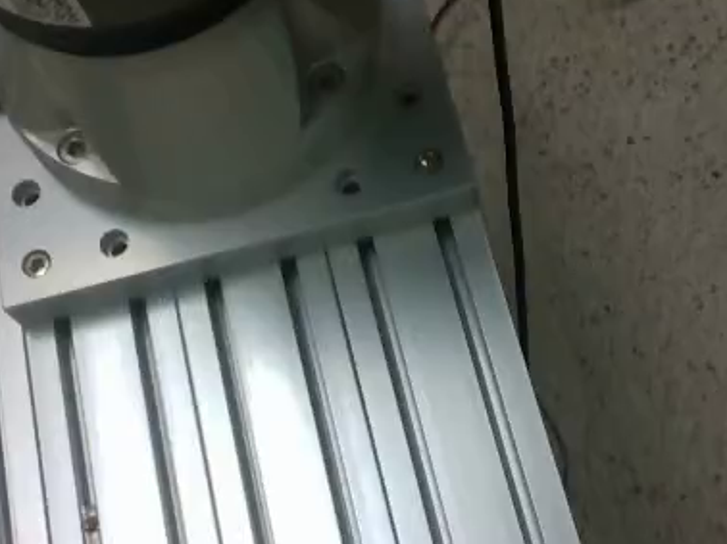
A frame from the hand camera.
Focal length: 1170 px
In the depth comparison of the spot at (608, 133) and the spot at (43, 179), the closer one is the spot at (43, 179).
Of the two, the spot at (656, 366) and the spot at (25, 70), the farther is the spot at (656, 366).
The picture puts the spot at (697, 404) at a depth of 114 cm.
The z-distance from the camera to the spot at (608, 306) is 119 cm.
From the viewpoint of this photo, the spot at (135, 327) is 43 cm away.
